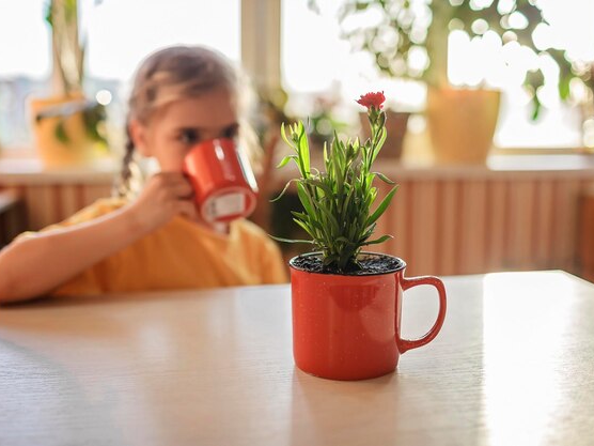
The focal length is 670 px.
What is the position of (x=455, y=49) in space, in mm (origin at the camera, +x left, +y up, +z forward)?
(-518, 566, 2189)

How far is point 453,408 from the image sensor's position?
532 millimetres

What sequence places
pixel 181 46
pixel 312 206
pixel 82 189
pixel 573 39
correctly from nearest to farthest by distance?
pixel 312 206
pixel 181 46
pixel 82 189
pixel 573 39

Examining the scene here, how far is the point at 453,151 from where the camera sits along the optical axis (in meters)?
2.02

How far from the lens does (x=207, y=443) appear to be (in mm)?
470

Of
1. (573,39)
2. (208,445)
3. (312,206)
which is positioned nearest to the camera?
(208,445)

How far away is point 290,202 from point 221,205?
0.91m

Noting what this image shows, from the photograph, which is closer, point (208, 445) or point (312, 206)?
point (208, 445)

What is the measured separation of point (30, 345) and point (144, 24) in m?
1.58

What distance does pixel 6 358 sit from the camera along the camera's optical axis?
651mm

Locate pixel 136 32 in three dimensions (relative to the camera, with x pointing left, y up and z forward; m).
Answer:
(0.50, 0.59, 2.06)

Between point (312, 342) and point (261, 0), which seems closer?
point (312, 342)

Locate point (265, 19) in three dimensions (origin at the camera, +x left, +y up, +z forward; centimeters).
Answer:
(10, 64, 210)

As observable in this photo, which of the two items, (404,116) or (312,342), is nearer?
(312,342)

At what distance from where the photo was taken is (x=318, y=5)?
2.06 metres

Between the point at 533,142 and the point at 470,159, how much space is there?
50cm

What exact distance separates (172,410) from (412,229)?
1.54 meters

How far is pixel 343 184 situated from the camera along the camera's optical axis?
1.89ft

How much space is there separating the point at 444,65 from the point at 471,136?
0.34 meters

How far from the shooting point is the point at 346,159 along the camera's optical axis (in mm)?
572

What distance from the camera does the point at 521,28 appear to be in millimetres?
1788

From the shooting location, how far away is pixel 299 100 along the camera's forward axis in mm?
2158

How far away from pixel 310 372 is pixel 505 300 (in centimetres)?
39
